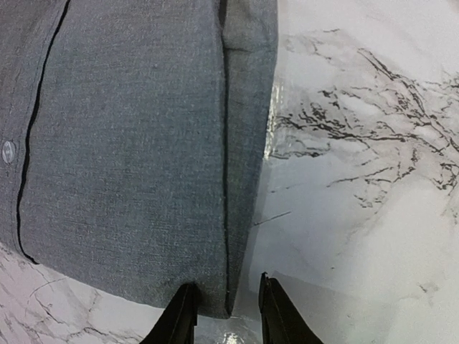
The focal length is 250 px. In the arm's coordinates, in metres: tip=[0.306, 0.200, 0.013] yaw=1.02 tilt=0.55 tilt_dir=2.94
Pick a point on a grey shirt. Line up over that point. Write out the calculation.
Grey shirt: at (134, 100)
Going straight down, the gripper lands at: (226, 295)
Offset right in the image ~ -0.039 m
Offset up in the image ~ 0.082 m
Image right, in the arm's axes = (cos(yaw), sin(yaw)) = (cos(1.02), sin(1.02)) = (0.523, 0.852)
Image up, in the arm's axes = (-sin(yaw), cos(yaw)) = (-0.852, 0.523)
Move = offset right * image right + offset up * image up = -0.039 * (0.523, 0.852) + 0.082 * (-0.852, 0.523) = (-0.090, 0.010) m
Goal = tip + move = (0.306, 0.200) + (-0.090, 0.010) = (0.216, 0.210) m
Distance to move = sqrt((-0.090)**2 + 0.010**2) = 0.091 m
Lined up before moving (within 0.02 m)? 0.091 >= 0.02, so no
